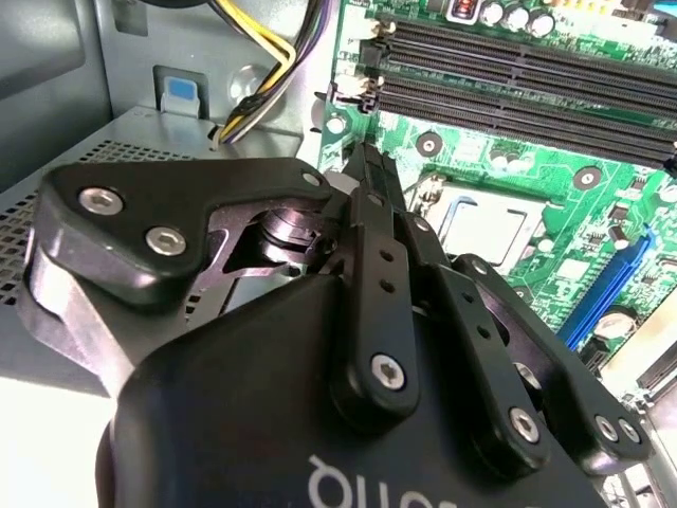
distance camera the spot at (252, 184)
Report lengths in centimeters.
10.3cm
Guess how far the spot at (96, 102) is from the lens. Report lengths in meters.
0.202m
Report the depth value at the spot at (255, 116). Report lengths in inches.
7.0in
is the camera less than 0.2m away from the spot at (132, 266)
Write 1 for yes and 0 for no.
1
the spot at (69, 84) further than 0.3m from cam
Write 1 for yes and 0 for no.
0
